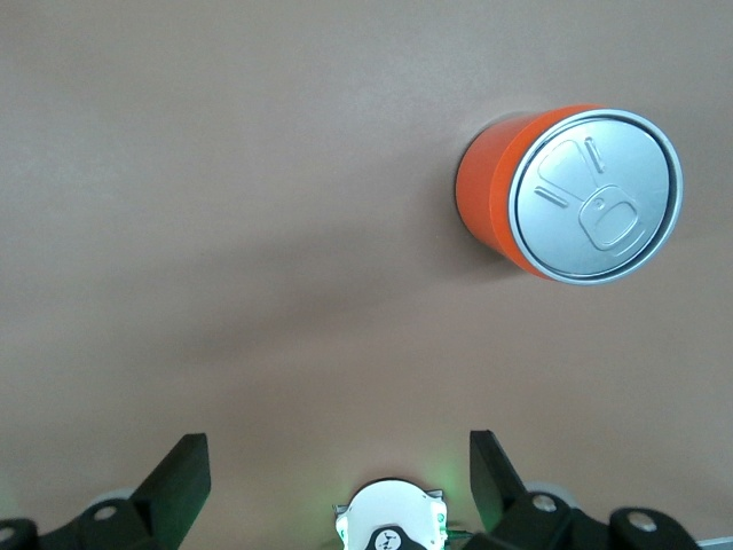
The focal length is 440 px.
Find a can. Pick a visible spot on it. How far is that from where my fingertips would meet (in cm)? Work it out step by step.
Where the fingertips would meet: at (340, 438), depth ≈ 16.4 cm
Can: at (568, 189), depth ≈ 41.1 cm
Forward = object depth - fingertip depth = 41.1 - 16.4 = 24.7 cm
Right of the fingertips ≈ 19.6 cm
Down from the fingertips ≈ -14.1 cm
Total distance = sqrt(forward^2 + right^2 + down^2) = sqrt(24.7^2 + 19.6^2 + (-14.1)^2) = 34.5 cm
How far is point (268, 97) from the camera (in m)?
0.573
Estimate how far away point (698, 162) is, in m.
0.603
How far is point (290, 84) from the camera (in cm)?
56.9
